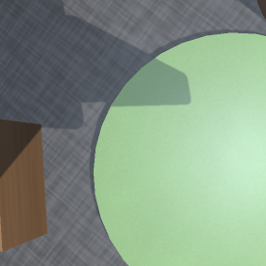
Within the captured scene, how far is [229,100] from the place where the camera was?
18.7cm

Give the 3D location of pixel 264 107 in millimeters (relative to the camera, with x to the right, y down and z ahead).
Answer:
(43, -8, 185)

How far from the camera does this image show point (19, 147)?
0.183m

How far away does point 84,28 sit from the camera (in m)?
0.202

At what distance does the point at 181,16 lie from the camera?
19.5 cm

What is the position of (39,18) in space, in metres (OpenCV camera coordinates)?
(-0.035, -0.042, 0.206)

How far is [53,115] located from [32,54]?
2.4 centimetres

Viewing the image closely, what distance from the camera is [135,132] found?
0.634ft

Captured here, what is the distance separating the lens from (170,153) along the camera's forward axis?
19.1 cm

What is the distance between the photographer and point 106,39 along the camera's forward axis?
20.1 cm

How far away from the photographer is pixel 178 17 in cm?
19.6
